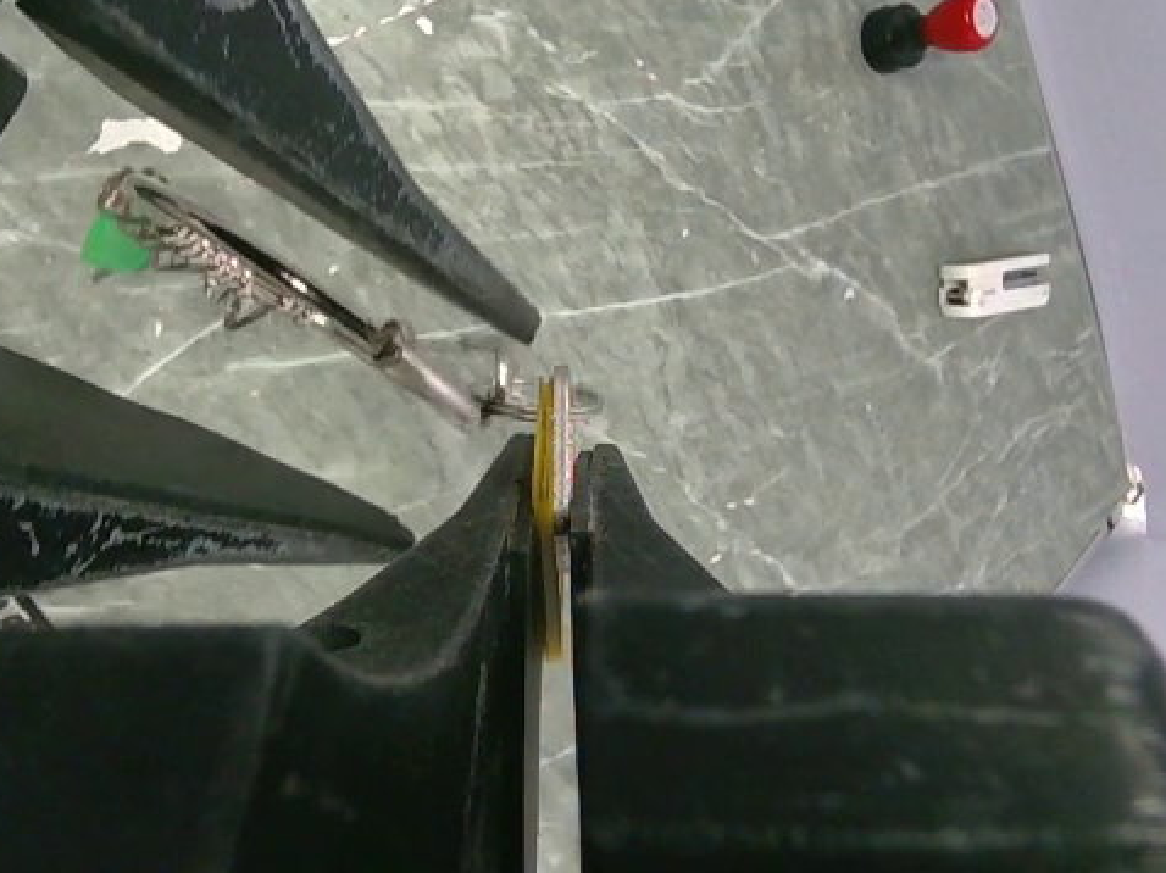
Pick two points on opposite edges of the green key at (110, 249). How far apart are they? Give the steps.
True size ≈ 2.2 cm
Edge pixels: (90, 229), (133, 272)
Size in pixels = √((133 − 90)² + (272 − 229)²) = 61 px
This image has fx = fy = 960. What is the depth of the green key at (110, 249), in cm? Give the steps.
Distance = focal length × true size / size in pixels = 960 × 2.2 / 61 = 34.6 cm
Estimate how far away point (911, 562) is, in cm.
66.2
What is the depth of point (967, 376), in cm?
68.8
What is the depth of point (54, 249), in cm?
35.1
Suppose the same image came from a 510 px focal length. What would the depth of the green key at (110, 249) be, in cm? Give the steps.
Distance = focal length × true size / size in pixels = 510 × 2.2 / 61 = 18.4 cm
